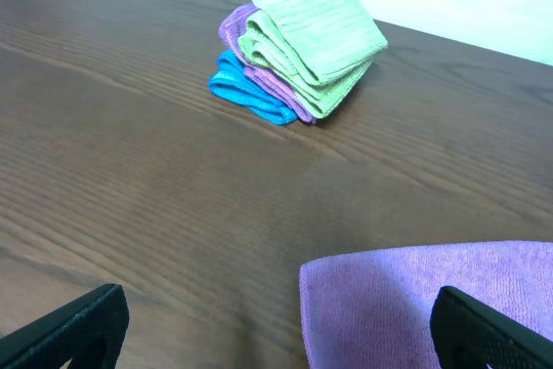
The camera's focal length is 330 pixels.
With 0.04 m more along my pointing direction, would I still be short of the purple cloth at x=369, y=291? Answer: Yep
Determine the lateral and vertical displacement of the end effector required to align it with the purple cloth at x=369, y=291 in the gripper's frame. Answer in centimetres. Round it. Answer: It's 6 cm to the right and 7 cm down in the gripper's frame.
